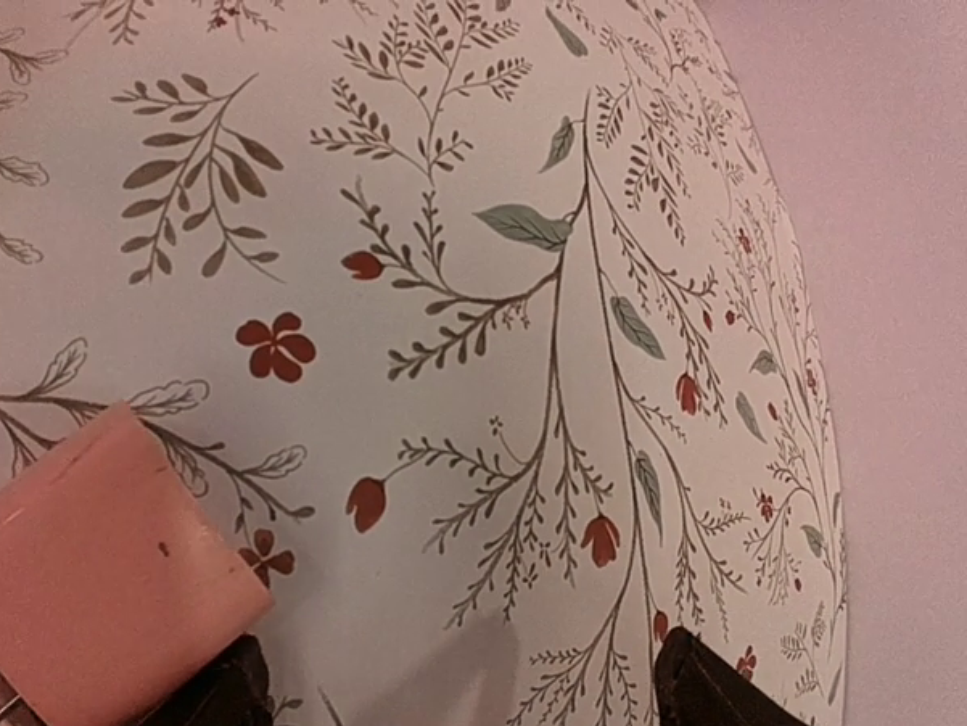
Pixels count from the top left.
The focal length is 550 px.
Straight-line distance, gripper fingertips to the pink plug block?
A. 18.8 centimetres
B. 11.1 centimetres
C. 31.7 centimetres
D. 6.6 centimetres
D

